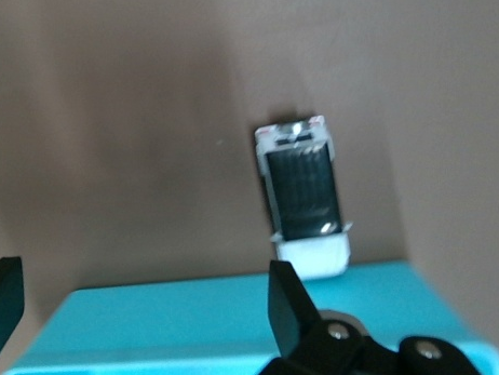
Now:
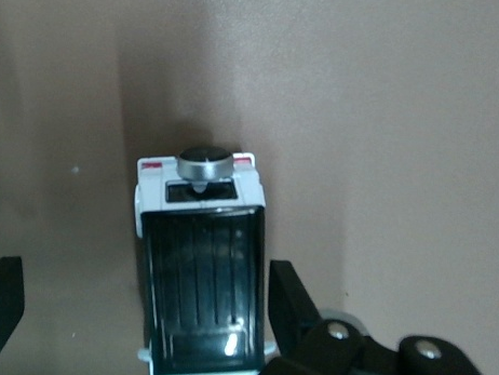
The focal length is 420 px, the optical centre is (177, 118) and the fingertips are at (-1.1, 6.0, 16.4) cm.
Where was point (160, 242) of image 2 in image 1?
[274, 167]
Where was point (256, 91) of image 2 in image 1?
[319, 80]
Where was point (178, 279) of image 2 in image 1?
[287, 186]
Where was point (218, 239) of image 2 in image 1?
[306, 161]
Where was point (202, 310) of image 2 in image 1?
[302, 202]
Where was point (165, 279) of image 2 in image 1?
[279, 187]
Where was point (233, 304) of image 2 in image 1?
[320, 198]
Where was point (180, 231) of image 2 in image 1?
[285, 160]
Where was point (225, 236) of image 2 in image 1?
[310, 159]
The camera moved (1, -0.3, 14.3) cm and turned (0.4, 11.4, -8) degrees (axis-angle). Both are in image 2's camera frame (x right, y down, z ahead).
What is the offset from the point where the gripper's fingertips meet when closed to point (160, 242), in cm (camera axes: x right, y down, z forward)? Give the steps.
In image 1: (274, 167)
Lens distortion: small
Without the rotation = (274, 167) rotated by (-0.4, -11.4, 8) degrees = (181, 176)
Parallax in y = 176 − 242 = -66 px
Pixels from centre = 176 − 118 = 58 px
Depth = (focal length × move down − pixels from centre × move ahead) ÷ parallax = (420 × (-0.3) − 58 × 14.3) ÷ (-66) = (-126 − 829.4) ÷ (-66) = -955.4 ÷ (-66) = 14.5 cm
Right of the camera = (x − centre x) × depth ÷ focal length = (160 − 177) × 14.5 ÷ 420 = -0.6 cm
Down from the camera = (y − centre y) × depth ÷ focal length = (242 − 118) × 14.5 ÷ 420 = 4.3 cm
Offset = (right, down, depth) − fingertips = (-0.6, 4.3, 14.5) − (-1.1, 6.0, 16.4) = (0.5, -1.7, -1.9) cm
If I closed now, would that point be between the fingertips? no
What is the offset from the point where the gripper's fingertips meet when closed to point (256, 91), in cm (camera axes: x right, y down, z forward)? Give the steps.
In image 1: (319, 80)
Lens distortion: small
Without the rotation = (319, 80) rotated by (-0.4, -11.4, 8) degrees = (234, 98)
Parallax in x = 234 − 256 = -22 px
Pixels from centre = 234 − 177 = 57 px
Depth = (focal length × move right − pixels from centre × move ahead) ÷ parallax = (420 × 1 − 57 × 14.3) ÷ (-22) = (420 − 815.1) ÷ (-22) = -395.1 ÷ (-22) = 18.0 cm
Right of the camera = (x − centre x) × depth ÷ focal length = (256 − 177) × 18.0 ÷ 420 = 3.4 cm
Down from the camera = (y − centre y) × depth ÷ focal length = (91 − 118) × 18.0 ÷ 420 = -1.2 cm
Offset = (right, down, depth) − fingertips = (3.4, -1.2, 18.0) − (-1.1, 6.0, 16.4) = (4.5, -7.2, 1.6) cm
If I closed now, would that point be between the fingertips? no
